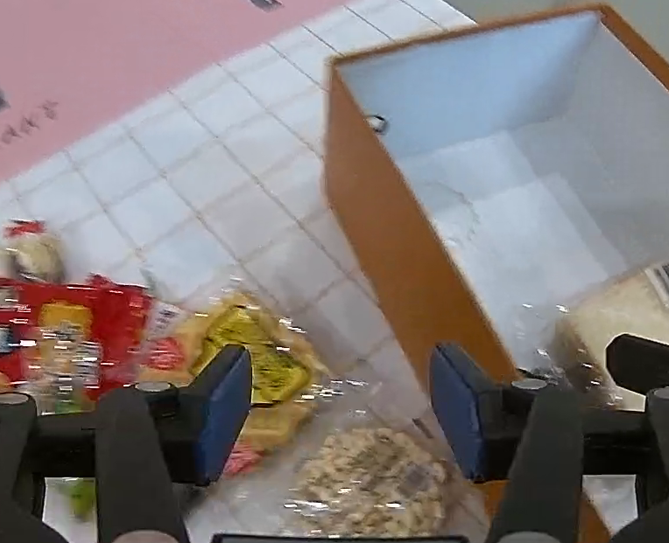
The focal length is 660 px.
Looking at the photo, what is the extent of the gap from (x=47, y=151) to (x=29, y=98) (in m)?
0.070

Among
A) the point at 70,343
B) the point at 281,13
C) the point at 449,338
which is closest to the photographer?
the point at 449,338

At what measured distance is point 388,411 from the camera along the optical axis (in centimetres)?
36.7

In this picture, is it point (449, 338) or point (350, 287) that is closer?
point (449, 338)

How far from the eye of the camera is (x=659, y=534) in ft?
0.197

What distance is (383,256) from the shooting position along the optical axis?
1.196 ft

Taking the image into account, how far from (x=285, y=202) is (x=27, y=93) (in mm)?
253

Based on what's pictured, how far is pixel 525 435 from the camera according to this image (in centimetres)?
9.0

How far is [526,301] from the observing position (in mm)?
406

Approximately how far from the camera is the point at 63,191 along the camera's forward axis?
17.40 inches

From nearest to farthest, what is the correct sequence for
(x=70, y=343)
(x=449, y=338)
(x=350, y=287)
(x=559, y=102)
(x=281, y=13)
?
(x=449, y=338) → (x=70, y=343) → (x=350, y=287) → (x=559, y=102) → (x=281, y=13)

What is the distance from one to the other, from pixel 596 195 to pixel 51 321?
37.7 centimetres

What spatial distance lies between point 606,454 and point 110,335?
1.030 ft

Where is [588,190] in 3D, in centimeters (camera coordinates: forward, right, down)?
(45.4, 18.6, -5.7)

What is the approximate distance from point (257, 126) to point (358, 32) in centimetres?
14.1

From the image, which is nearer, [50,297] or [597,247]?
[50,297]

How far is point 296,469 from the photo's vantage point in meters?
0.348

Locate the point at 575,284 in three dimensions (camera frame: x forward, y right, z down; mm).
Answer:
(413, 159, 11)

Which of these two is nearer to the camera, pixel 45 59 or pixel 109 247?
pixel 109 247

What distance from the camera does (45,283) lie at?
356 millimetres

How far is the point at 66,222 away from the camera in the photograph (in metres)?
0.428

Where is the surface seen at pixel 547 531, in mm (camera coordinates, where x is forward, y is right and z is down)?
(66, 23, 29)

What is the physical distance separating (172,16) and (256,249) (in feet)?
0.879
